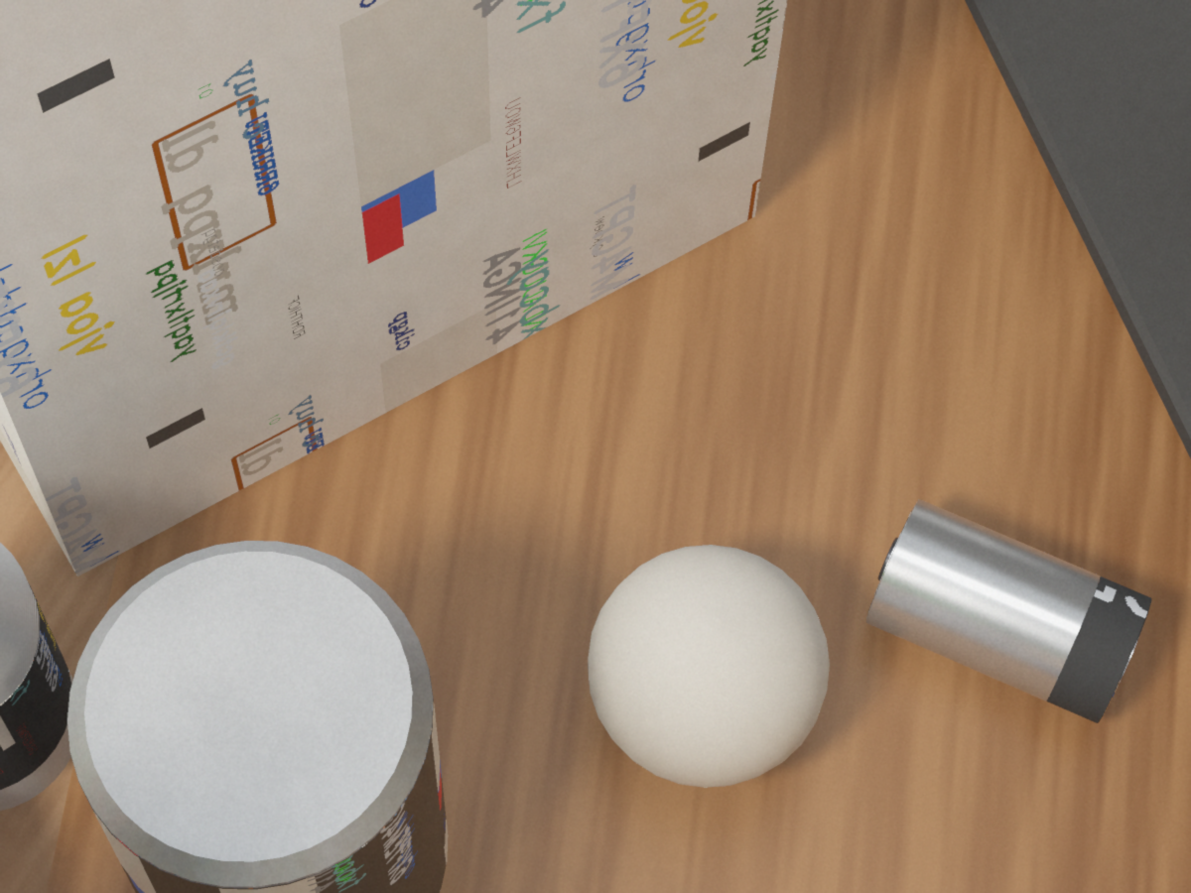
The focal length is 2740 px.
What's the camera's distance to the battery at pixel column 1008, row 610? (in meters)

Measured from the camera, the battery at pixel column 1008, row 610 is 0.649 m away.

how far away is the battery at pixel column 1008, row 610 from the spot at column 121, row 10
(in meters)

The straight-line distance between the spot at column 121, row 10 and the battery at pixel column 1008, row 610 is 0.268 m.

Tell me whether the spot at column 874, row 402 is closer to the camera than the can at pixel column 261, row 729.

No.

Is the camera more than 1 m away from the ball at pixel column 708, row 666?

No.

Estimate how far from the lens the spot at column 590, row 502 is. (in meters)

The camera depth at the spot at column 590, row 502 is 0.692 m.

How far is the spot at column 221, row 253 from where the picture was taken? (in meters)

In this image, the depth of the spot at column 221, row 253 is roughly 0.585 m.

